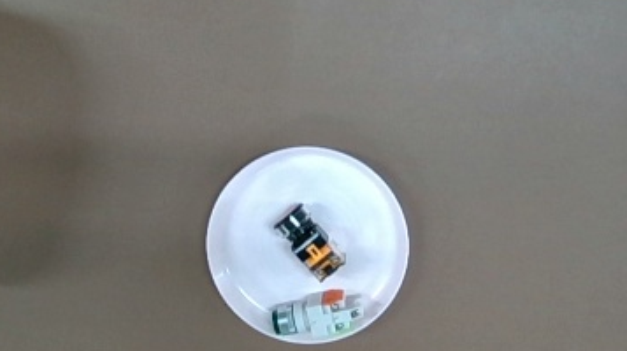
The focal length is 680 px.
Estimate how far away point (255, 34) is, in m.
0.61
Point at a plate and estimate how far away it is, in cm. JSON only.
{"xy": [259, 274], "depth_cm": 63.6}
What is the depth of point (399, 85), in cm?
61.2
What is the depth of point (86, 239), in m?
0.64
